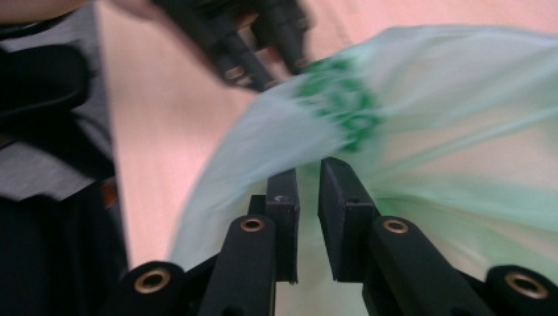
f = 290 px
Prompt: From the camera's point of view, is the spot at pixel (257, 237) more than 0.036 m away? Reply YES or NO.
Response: YES

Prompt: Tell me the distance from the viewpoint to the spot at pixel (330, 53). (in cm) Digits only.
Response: 29.8

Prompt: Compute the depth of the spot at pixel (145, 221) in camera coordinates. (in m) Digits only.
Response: 0.258

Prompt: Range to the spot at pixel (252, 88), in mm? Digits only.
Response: 161

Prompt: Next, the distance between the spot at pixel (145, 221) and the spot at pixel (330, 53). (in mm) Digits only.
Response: 245

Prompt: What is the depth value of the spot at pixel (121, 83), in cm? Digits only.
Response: 31.5

